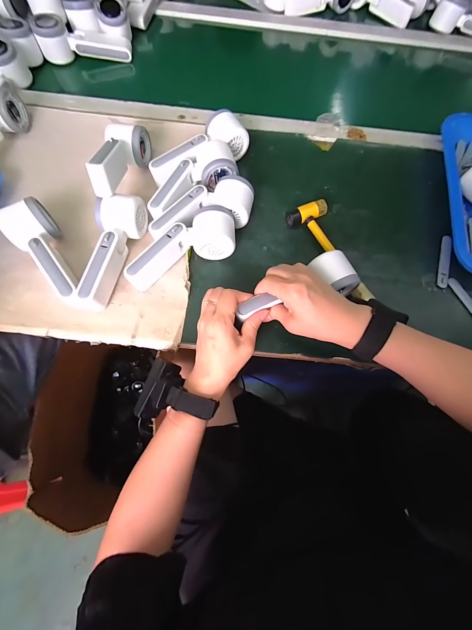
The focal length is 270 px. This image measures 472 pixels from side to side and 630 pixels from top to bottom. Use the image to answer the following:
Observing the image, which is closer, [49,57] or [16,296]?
[16,296]

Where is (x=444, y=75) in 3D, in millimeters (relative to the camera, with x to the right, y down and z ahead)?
(550, -631, 682)

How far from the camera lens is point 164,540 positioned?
286 mm

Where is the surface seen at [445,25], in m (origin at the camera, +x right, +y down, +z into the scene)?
(0.495, -0.681, 0.609)

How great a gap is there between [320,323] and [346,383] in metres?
0.399

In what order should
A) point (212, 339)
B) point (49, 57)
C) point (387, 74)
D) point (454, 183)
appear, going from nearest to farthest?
point (212, 339) < point (454, 183) < point (49, 57) < point (387, 74)

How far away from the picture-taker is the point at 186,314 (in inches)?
14.61

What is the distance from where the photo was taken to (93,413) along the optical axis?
2.817 ft

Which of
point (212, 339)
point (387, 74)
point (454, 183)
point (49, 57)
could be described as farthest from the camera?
point (387, 74)

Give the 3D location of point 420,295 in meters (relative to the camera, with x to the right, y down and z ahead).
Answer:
(0.274, -0.028, 0.383)

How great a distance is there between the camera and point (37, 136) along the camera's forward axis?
0.484 metres

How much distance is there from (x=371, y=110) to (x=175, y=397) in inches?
41.76

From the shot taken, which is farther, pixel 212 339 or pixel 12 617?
pixel 12 617

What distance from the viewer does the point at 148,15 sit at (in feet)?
1.964

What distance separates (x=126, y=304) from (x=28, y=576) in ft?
3.509

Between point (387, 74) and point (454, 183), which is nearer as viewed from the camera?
point (454, 183)

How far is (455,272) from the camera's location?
0.386 m

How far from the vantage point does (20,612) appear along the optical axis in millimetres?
829

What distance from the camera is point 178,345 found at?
356 mm

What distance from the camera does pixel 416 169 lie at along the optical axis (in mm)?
460

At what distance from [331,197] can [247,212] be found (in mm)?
160

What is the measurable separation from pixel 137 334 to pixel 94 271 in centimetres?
9.6

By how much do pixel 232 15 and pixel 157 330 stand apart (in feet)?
2.672
